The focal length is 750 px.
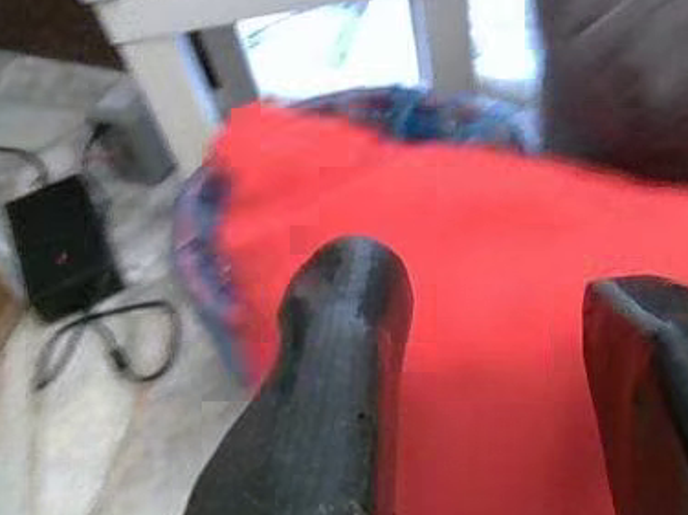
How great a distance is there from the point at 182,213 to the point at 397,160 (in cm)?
41.6

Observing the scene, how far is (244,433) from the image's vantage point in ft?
0.22

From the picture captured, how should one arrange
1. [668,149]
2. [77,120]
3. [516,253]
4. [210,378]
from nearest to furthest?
[516,253], [668,149], [210,378], [77,120]

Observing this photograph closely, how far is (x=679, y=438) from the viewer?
0.06m

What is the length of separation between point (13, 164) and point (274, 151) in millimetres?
1023

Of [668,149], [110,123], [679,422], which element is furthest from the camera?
[110,123]

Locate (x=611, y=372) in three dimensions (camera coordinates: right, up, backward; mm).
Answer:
(33, -14, -89)

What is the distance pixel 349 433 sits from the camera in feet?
0.21

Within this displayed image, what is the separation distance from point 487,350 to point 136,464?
0.67 metres

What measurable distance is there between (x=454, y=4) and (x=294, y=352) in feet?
2.15

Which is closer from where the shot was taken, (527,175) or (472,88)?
(527,175)

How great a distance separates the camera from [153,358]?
2.703 ft

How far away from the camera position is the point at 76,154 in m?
1.09

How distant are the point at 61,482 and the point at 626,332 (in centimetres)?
76.2

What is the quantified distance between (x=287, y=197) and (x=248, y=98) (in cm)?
91.4

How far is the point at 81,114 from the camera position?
1164mm

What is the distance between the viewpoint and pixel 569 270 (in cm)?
14.0

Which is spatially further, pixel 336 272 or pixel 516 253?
pixel 516 253

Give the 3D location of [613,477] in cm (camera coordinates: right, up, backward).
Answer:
(3.3, -2.8, -9.0)

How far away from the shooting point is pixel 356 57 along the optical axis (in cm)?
113.9

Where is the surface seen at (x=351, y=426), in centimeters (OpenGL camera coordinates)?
(0.1, -1.4, -6.3)

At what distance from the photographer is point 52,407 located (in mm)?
812

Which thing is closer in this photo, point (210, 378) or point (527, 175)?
point (527, 175)
